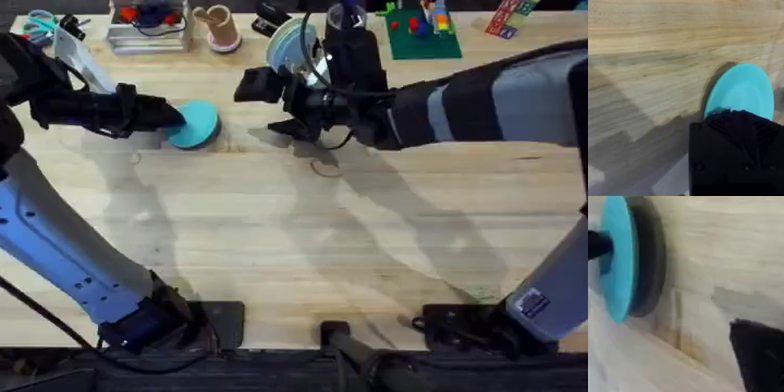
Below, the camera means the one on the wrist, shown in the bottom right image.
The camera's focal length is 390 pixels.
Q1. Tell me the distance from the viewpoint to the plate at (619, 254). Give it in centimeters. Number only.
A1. 33.7

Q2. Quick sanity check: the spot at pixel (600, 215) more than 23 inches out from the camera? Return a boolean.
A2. False

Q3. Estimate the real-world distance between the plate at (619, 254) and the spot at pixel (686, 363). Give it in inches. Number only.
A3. 4.5

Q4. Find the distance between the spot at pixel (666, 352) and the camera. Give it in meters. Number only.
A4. 0.313

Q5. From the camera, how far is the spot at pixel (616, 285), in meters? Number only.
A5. 0.346

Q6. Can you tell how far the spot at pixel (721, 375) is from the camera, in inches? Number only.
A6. 10.3

